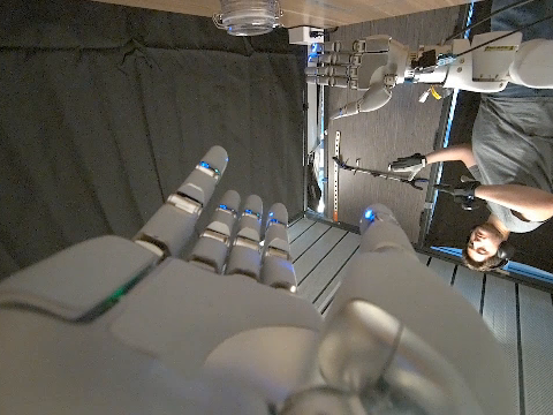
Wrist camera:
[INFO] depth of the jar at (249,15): 35.5 centimetres
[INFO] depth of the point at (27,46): 54.6 centimetres
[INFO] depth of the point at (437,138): 182.1 centimetres
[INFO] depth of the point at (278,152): 125.6 centimetres
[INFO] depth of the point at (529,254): 167.8 centimetres
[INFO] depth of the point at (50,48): 57.1 centimetres
